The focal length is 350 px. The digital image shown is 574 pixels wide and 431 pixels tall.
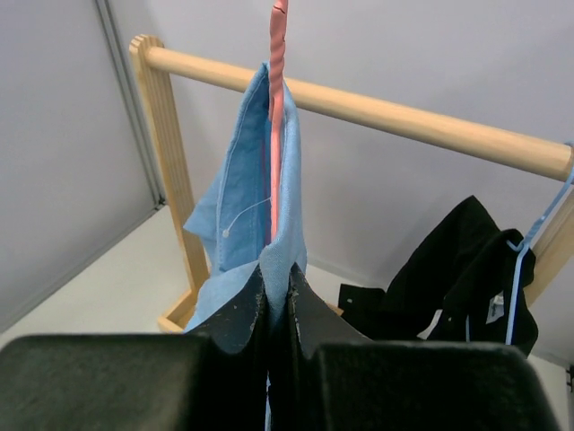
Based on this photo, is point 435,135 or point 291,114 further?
point 435,135

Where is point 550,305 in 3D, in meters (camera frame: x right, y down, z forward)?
(0.528, 0.175, 0.696)

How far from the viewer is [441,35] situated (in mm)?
521

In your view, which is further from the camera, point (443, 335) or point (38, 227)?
point (38, 227)

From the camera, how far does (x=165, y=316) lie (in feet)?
2.48

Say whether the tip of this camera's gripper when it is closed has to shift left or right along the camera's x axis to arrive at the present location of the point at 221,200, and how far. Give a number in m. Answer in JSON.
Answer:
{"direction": "left", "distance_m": 0.033}

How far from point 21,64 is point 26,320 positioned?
554mm

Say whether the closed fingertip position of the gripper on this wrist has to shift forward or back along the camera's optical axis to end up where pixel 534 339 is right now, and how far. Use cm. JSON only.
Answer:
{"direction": "forward", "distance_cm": 14.5}

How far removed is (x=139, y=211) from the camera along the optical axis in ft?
3.65

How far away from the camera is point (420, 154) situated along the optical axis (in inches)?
25.81

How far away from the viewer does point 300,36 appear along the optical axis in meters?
0.63

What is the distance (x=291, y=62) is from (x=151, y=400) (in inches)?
27.88

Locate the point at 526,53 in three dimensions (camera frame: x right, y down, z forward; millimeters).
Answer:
(335, -230, 485)

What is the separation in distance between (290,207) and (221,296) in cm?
8.0

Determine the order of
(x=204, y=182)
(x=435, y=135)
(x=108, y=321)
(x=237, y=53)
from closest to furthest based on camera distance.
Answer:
1. (x=435, y=135)
2. (x=237, y=53)
3. (x=108, y=321)
4. (x=204, y=182)

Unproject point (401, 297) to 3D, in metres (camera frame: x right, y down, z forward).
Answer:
(0.215, 0.148, 0.657)

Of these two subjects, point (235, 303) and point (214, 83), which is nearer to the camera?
point (235, 303)

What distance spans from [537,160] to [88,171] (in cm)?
95.3

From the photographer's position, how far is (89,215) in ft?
3.12

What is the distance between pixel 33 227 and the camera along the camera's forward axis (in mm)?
827

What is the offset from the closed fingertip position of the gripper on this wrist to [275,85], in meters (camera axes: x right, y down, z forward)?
(-0.001, -0.071, -0.015)

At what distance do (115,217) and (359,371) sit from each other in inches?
44.43

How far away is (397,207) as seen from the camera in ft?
2.45

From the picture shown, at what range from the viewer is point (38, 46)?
710mm

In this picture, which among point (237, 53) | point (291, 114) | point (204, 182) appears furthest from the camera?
point (204, 182)

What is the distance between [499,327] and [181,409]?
1.232 feet

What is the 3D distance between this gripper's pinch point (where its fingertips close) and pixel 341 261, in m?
0.80
